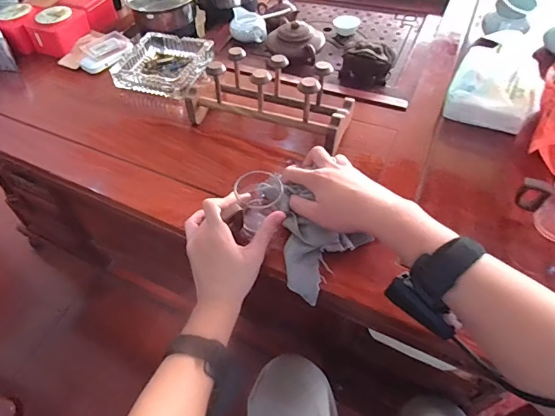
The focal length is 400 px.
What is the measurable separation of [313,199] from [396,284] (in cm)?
12.6

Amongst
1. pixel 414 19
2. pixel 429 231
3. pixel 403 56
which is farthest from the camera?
pixel 414 19

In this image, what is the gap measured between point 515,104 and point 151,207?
52.2 cm

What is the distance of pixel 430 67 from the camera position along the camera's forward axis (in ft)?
2.437

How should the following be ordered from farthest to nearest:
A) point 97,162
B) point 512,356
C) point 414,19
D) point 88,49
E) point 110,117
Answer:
point 414,19 → point 88,49 → point 110,117 → point 97,162 → point 512,356

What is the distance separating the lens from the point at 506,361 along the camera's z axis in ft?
1.152

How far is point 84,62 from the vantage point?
0.711m

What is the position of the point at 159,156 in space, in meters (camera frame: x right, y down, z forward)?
(-0.180, -0.079, 0.585)

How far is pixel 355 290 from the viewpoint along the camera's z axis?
476 mm

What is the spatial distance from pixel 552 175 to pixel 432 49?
0.333 metres

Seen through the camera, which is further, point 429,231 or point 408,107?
point 408,107

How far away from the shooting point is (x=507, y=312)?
347 mm

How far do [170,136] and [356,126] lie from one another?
0.295 metres

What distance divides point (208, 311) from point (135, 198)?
201 mm

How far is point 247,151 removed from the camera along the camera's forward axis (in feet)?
1.969

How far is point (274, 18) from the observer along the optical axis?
855 millimetres

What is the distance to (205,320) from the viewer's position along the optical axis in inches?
17.39

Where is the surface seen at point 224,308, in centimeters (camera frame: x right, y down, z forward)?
(-6.1, 11.0, 44.9)

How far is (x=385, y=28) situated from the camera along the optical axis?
2.896 feet

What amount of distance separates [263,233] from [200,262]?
0.270 feet

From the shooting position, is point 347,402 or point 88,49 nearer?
point 88,49

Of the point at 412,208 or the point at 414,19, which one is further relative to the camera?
the point at 414,19

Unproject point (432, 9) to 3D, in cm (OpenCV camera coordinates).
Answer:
(33.3, -43.9, 90.6)
